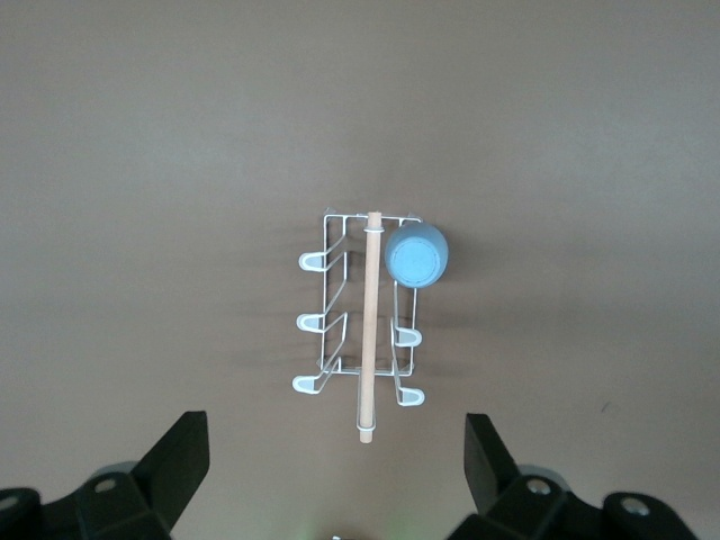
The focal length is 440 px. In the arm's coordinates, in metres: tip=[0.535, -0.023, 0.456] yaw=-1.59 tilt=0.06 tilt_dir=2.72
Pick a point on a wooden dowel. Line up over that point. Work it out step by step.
Wooden dowel: at (367, 326)
Spot straight below the gripper: (364, 271)
Gap right in the image ≈ 0.007 m
Gap up in the image ≈ -0.033 m
Image right, in the arm's axes = (cos(yaw), sin(yaw)) = (cos(-1.59), sin(-1.59)) = (-0.019, -1.000)
Image up, in the arm's axes = (-sin(yaw), cos(yaw)) = (1.000, -0.019)
Move = gap right * image right + gap up * image up = 0.007 * (-0.019, -1.000) + (-0.033) * (1.000, -0.019) = (-0.033, -0.006) m
Target = tip + move = (0.535, -0.023) + (-0.033, -0.006) = (0.502, -0.029) m
Distance to move = sqrt((-0.033)^2 + (-0.006)^2) = 0.034 m
Already lined up (within 0.02 m)? 0.034 >= 0.02, so no
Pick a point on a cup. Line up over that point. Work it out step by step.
Cup: at (416, 255)
Spot straight below the gripper: (364, 271)
Gap right in the image ≈ 0.058 m
Gap up in the image ≈ 0.038 m
Image right, in the arm's axes = (cos(yaw), sin(yaw)) = (cos(-1.59), sin(-1.59)) = (-0.019, -1.000)
Image up, in the arm's axes = (-sin(yaw), cos(yaw)) = (1.000, -0.019)
Move = gap right * image right + gap up * image up = 0.058 * (-0.019, -1.000) + 0.038 * (1.000, -0.019) = (0.037, -0.059) m
Target = tip + move = (0.535, -0.023) + (0.037, -0.059) = (0.572, -0.082) m
Distance to move = sqrt(0.037^2 + (-0.059)^2) = 0.070 m
Already lined up (within 0.02 m)? 0.070 >= 0.02, so no
